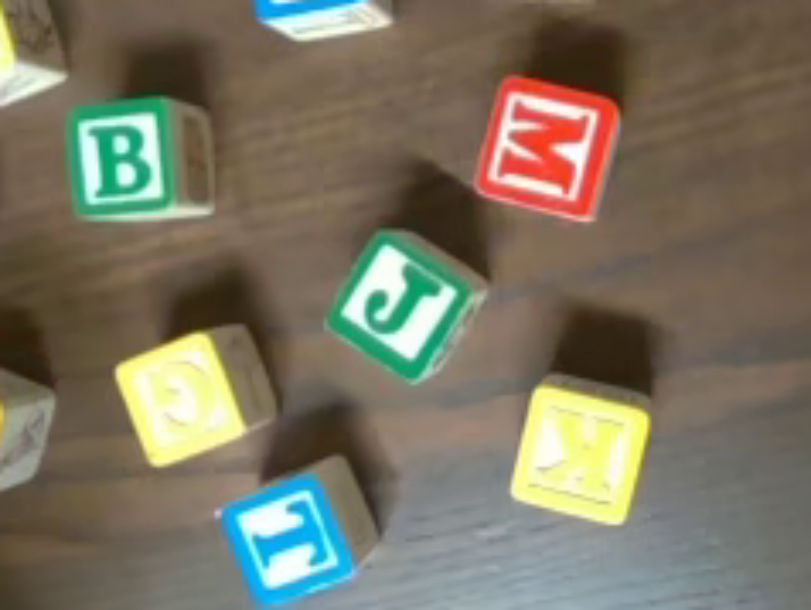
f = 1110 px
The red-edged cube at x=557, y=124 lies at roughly 0.27 m from the camera.
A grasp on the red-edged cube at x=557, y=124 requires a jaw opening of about 0.03 m.
